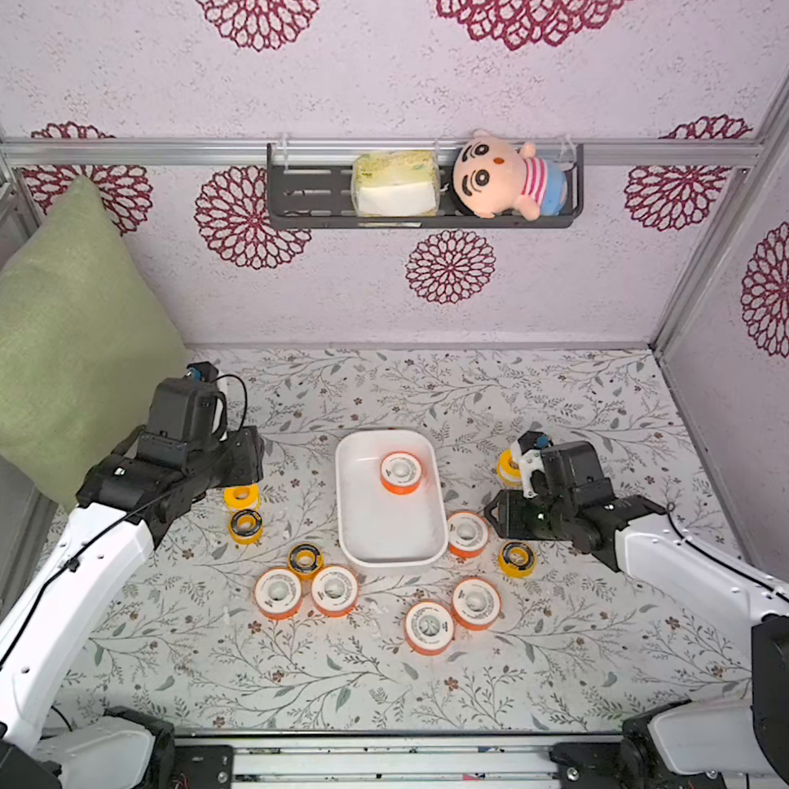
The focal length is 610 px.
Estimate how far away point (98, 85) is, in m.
0.888
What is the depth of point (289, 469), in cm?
105.8
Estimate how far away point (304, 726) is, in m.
0.797
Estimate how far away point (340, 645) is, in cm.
86.1
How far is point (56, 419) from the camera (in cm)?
79.9
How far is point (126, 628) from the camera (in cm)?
87.8
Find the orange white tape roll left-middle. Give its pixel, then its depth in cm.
(276, 593), 90.4 cm
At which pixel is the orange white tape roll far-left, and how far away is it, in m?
(400, 472), 1.033 m
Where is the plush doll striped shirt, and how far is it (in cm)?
(491, 177), 86.1 cm
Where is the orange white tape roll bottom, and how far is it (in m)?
(429, 626), 0.878 m
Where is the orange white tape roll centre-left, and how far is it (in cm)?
(335, 589), 90.5 cm
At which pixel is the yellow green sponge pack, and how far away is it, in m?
(384, 184), 0.920 m
